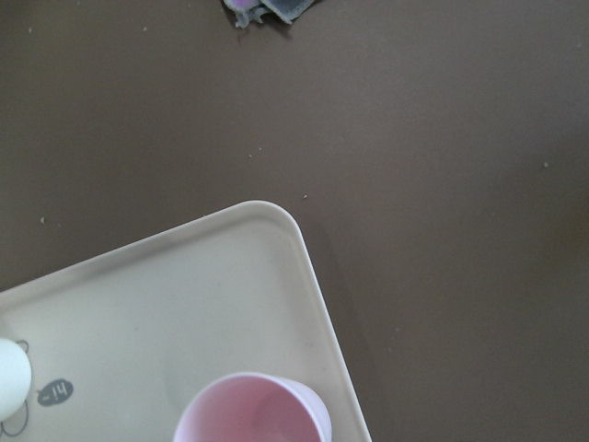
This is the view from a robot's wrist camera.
In the real scene, the surface at (x=307, y=227) and the surface at (x=571, y=337) are separated by 0.182 meters, point to point.
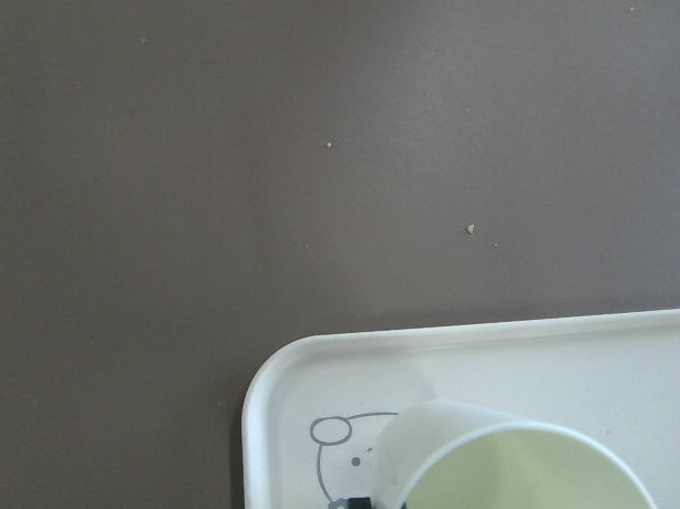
In the real scene, the surface at (x=539, y=257) and the surface at (x=92, y=220) are separated by 0.217 meters, point to point.
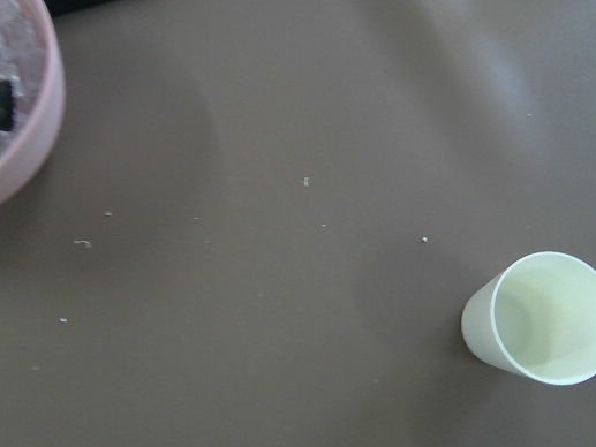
In the real scene, the surface at (x=454, y=184) and the surface at (x=20, y=19) are separated by 0.330 meters, point to point.
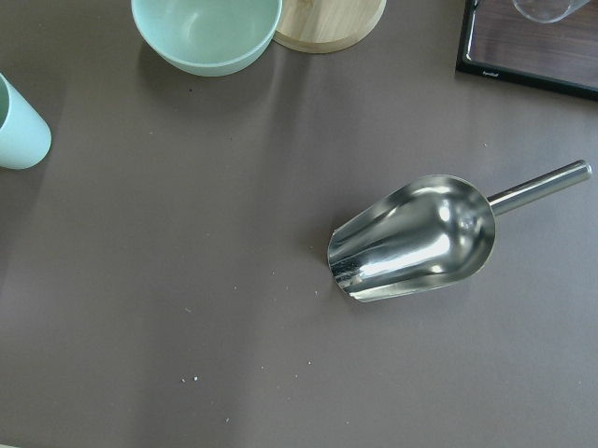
In the real scene, the surface at (x=584, y=184) and the surface at (x=389, y=415) are separated by 0.300 meters, point to point.
